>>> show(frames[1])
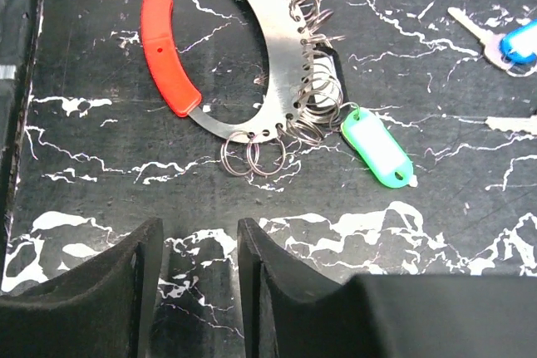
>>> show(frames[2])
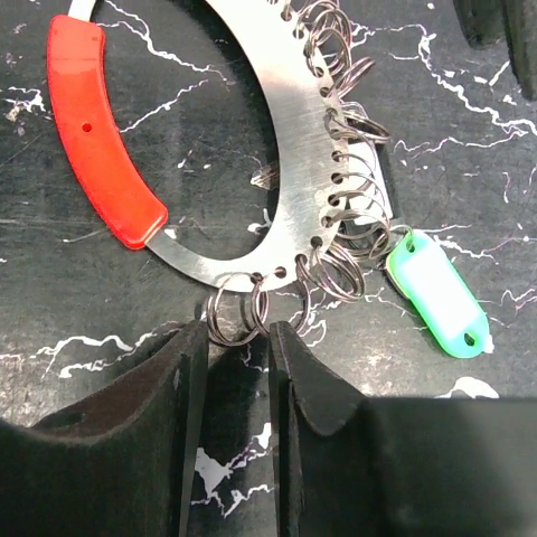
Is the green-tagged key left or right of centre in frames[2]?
Right.
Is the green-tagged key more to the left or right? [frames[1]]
Right.
